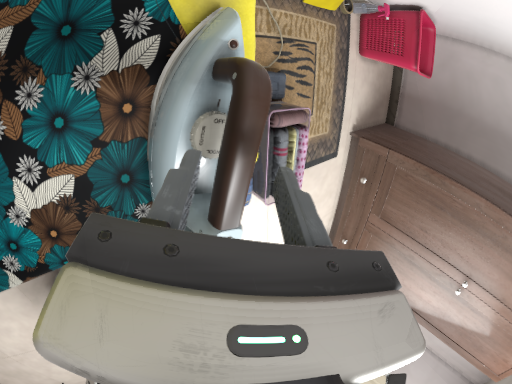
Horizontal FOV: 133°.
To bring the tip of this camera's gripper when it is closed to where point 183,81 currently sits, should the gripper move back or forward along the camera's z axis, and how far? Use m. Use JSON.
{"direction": "forward", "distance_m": 0.033}

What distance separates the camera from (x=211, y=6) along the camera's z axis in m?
0.193

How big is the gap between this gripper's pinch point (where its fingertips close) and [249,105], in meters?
0.049

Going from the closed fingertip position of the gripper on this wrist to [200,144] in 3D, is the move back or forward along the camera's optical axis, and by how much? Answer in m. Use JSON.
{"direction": "forward", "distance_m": 0.054}

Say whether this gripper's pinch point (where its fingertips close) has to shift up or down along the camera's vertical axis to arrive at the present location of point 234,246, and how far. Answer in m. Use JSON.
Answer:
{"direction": "down", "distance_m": 0.031}

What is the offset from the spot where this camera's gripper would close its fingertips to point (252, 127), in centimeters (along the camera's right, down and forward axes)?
(0.9, -3.4, 1.2)

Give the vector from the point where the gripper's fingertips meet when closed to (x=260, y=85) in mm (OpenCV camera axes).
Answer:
(15, -65, 1)

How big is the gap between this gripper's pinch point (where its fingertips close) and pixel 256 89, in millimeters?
62

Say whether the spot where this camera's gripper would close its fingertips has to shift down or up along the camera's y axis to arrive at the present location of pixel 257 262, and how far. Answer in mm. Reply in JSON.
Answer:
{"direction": "down", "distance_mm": 35}

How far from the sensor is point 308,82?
33.33 inches

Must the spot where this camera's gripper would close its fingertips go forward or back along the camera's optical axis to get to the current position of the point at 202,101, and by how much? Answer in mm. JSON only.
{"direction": "forward", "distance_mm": 43}

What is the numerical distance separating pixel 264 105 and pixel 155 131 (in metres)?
0.122

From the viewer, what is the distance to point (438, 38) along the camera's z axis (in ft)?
2.801

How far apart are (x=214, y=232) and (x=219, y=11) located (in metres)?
0.242

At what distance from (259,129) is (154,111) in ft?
0.433

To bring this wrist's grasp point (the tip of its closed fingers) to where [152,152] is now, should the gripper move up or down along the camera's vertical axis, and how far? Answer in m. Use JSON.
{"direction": "up", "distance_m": 0.028}

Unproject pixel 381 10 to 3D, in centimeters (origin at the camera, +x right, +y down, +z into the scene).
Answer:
(59.2, -85.6, 67.0)

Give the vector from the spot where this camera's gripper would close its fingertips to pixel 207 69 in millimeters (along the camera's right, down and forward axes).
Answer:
(-33, -99, 29)

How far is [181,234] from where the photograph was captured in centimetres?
6.2

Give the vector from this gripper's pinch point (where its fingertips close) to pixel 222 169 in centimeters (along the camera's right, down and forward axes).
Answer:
(-1.5, -0.3, 2.5)
